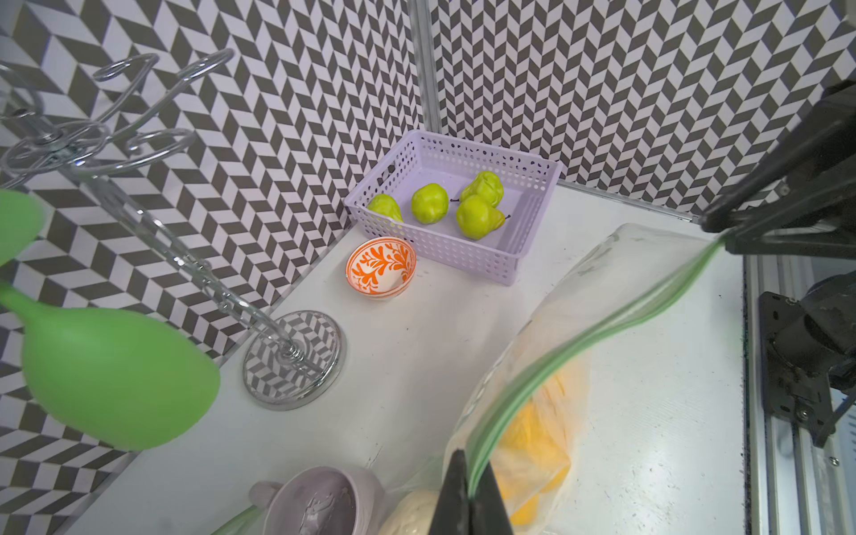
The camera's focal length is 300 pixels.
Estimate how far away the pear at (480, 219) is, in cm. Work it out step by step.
Actual size ≈ 6.9 cm
Edges: (467, 198), (488, 233)
Size in the image = √((488 - 467)² + (233 - 198)²) = 41 px
Depth = focal length · actual size / size in the image = 300 · 6.9 / 41 = 50.5 cm
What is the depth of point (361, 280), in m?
0.494
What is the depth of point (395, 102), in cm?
63.2
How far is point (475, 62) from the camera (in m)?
0.620
